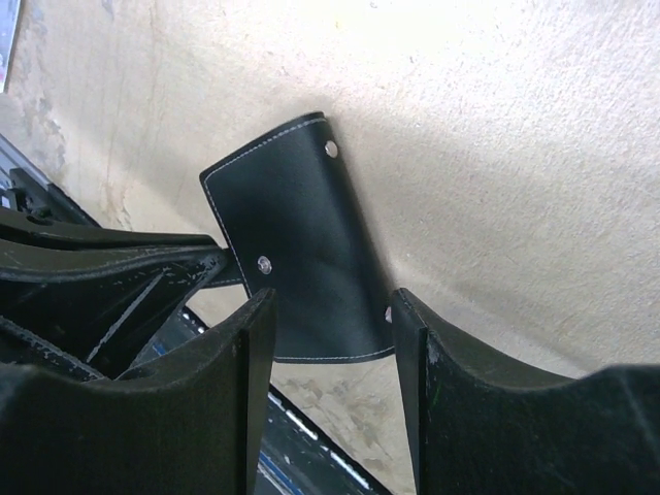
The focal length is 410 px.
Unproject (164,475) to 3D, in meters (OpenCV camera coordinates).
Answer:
(-0.026, 0.034, 0.061)

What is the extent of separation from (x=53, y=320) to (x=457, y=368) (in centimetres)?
15.7

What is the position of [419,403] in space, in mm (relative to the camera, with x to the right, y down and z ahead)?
(21, 38, 102)

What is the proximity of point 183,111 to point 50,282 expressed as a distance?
0.417ft

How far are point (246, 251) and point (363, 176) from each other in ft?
0.225

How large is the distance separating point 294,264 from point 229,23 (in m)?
0.117

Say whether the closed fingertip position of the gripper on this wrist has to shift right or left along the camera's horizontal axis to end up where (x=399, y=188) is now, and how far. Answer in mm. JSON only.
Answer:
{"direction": "right", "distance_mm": 26}

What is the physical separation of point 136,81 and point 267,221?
147mm

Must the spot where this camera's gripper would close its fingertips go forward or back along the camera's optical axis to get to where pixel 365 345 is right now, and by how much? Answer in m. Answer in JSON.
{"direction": "forward", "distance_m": 0.028}

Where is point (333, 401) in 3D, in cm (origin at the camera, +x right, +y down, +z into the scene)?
(-0.2, 8.4, 22.9)

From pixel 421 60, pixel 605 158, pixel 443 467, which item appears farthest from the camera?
pixel 421 60

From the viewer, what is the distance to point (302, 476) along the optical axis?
26.8 centimetres

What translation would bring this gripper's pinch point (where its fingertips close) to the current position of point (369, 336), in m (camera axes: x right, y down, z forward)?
(0.015, 0.020, 0.025)

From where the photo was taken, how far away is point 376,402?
0.208m

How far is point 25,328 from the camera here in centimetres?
14.3

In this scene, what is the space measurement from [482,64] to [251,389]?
0.120 meters

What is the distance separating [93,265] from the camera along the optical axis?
0.516 feet

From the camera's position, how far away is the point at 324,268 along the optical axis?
0.571ft

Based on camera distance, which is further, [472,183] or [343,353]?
[343,353]

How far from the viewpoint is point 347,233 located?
0.542 ft

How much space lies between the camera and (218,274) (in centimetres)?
21.5

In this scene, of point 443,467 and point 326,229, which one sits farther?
point 326,229

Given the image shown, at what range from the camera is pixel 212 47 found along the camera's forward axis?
0.199 m

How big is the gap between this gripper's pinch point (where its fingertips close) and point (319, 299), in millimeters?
33

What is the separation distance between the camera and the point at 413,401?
0.110 meters

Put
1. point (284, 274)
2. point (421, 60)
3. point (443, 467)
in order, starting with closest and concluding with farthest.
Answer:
point (443, 467)
point (421, 60)
point (284, 274)

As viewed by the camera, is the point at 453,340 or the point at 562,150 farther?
the point at 562,150
